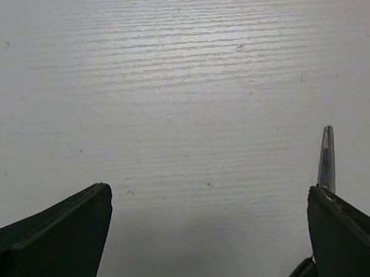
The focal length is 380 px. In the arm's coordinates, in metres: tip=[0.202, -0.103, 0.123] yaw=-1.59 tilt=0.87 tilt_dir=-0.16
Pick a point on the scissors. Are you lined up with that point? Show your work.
Scissors: pixel (327, 157)
Going straight down, the gripper lands at: (188, 170)
Offset right in the picture ≈ 0.100 m
Offset up in the picture ≈ 0.009 m
Picture right, in the arm's axes = (cos(yaw), sin(yaw)) = (cos(-1.59), sin(-1.59)) = (-0.019, -1.000)
Picture up, in the arm's axes = (-sin(yaw), cos(yaw)) = (1.000, -0.019)
Move = offset right × picture right + offset up × picture up = 0.100 × (-0.019, -1.000) + 0.009 × (1.000, -0.019) = (0.007, -0.100) m
Goal = tip + move = (0.202, -0.103) + (0.007, -0.100) = (0.209, -0.203) m
Length of the move = √(0.007² + (-0.100)²) = 0.100 m
Lined up (within 0.02 m)? 0.100 ≥ 0.02, so no
